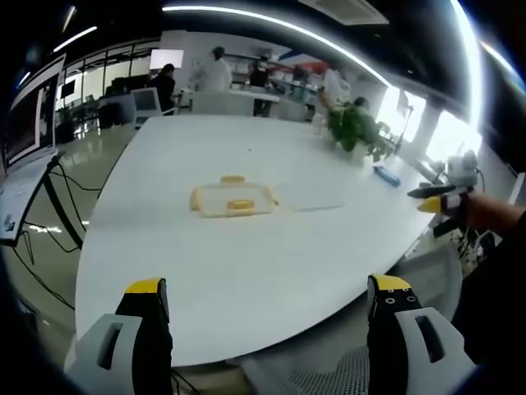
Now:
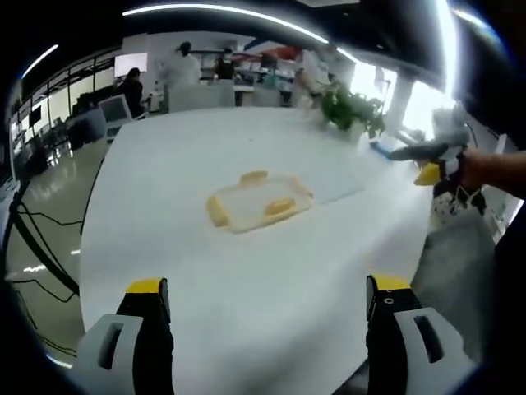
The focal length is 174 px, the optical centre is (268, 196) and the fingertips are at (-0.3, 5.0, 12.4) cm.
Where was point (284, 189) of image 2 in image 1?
[256, 194]
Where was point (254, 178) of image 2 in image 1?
[232, 181]
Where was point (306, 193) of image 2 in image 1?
[271, 200]
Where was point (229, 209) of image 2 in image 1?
[203, 199]
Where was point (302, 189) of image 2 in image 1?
[269, 196]
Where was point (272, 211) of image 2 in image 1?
[233, 207]
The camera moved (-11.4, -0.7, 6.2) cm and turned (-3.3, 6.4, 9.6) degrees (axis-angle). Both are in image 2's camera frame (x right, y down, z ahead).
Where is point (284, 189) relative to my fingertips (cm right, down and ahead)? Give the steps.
In image 1: (256, 194)
Lens distortion: small
Without the rotation = (256, 194) rotated by (3.3, -6.4, -9.6) degrees = (235, 188)
Disparity in x = 235 - 284 = -49 px
Pixels from centre = 235 - 268 = -33 px
Depth = (focal length * move right - pixels from centre * move ahead) / disparity = (174 * (-11.4) - (-33) * 6.2) / (-49) = (-1983.6 - (-204.6)) / (-49) = -1779 / (-49) = 36.3 cm
Right of the camera ≈ 3.5 cm
Down from the camera ≈ -1.5 cm
From the fingertips = (right, down, depth) - fingertips = (3.5, -1.5, 36.3) - (-0.3, 5.0, 12.4) = (3.8, -6.5, 23.9) cm
Between the fingers? no
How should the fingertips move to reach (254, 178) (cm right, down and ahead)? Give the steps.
In image 1: (232, 181)
Lens distortion: small
Without the rotation = (232, 181) rotated by (3.3, -6.4, -9.6) degrees = (208, 178)
Disparity in x = 208 - 254 = -46 px
Pixels from centre = 208 - 268 = -60 px
Depth = (focal length * move right - pixels from centre * move ahead) / disparity = (174 * (-11.4) - (-60) * 6.2) / (-46) = (-1983.6 - (-372)) / (-46) = -1611.6 / (-46) = 35.0 cm
Right of the camera = (x - centre x) * depth / focal length = (254 - 268) * 35.0 / 174 = -2.8 cm
Down from the camera = (y - centre y) * depth / focal length = (178 - 196) * 35.0 / 174 = -3.6 cm
From the fingertips = (right, down, depth) - fingertips = (-2.8, -3.6, 35.0) - (-0.3, 5.0, 12.4) = (-2.5, -8.6, 22.6) cm
Between the fingers? no
